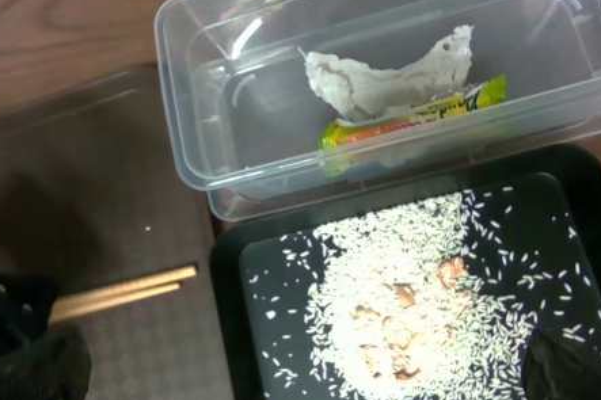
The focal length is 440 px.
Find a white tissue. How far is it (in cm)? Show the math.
Pixel: (360, 90)
Edges: (313, 90), (471, 63)
Size in the image = sqrt((471 - 313)^2 + (90 - 63)^2) = 160 px
Physical size ≈ 11.8 cm
Distance = focal length * physical size / size in the image = 440 * 11.8 / 160 = 32.5 cm
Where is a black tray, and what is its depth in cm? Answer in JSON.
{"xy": [570, 167], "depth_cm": 30.5}
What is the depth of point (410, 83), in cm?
32.3
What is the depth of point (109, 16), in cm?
41.0
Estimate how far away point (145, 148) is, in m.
0.379
